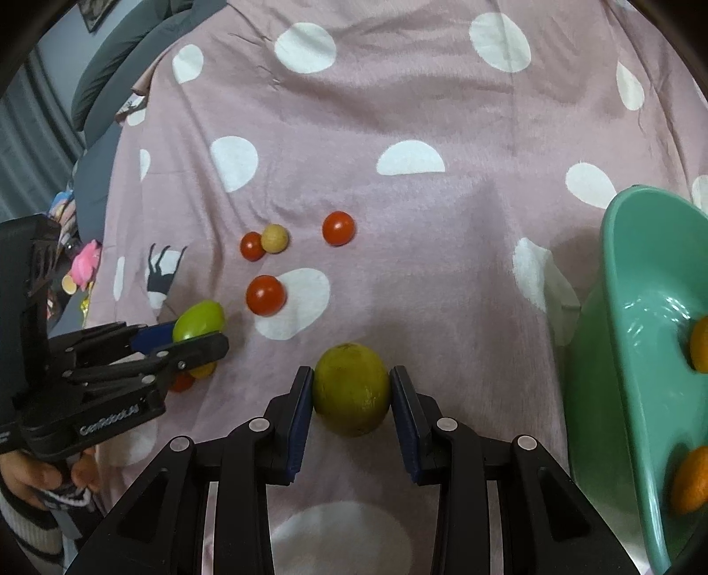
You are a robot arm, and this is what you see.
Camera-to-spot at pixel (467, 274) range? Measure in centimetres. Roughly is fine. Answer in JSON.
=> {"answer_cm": 16}
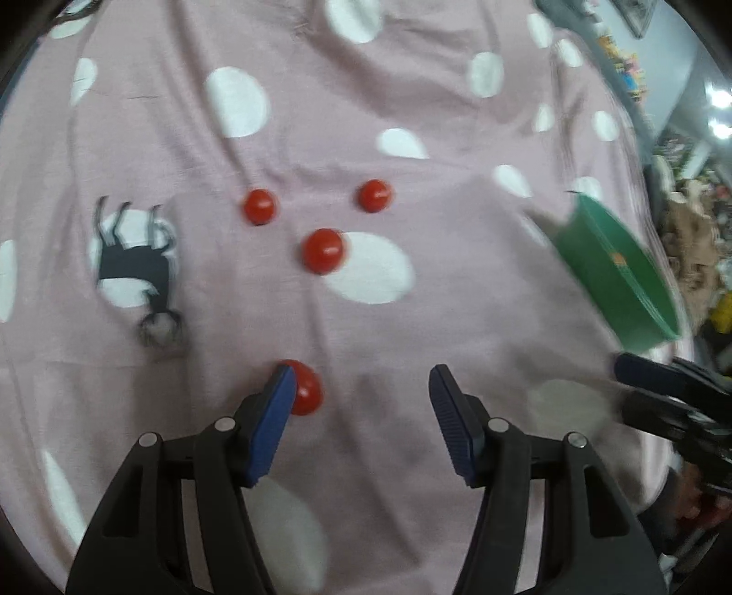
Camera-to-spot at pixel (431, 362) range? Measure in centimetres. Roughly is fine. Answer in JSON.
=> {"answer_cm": 17}
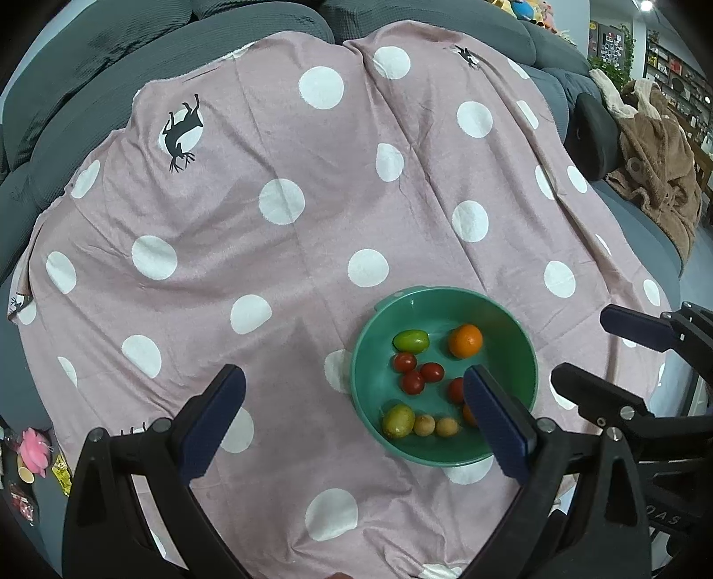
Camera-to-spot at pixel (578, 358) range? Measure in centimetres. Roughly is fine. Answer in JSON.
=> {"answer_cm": 31}
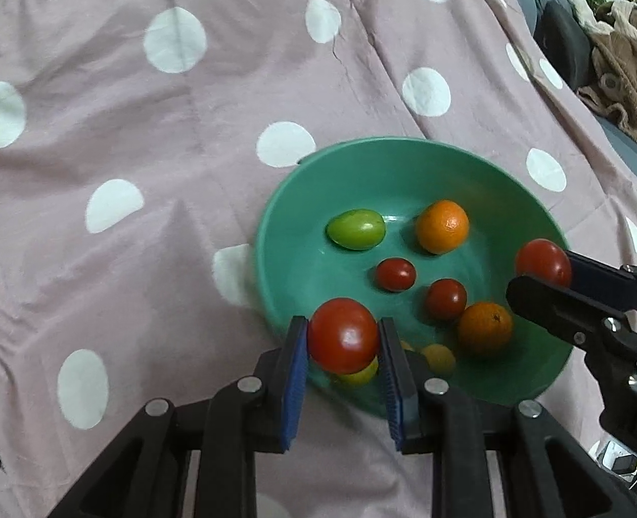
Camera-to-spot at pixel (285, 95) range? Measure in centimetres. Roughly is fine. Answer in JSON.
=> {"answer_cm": 34}
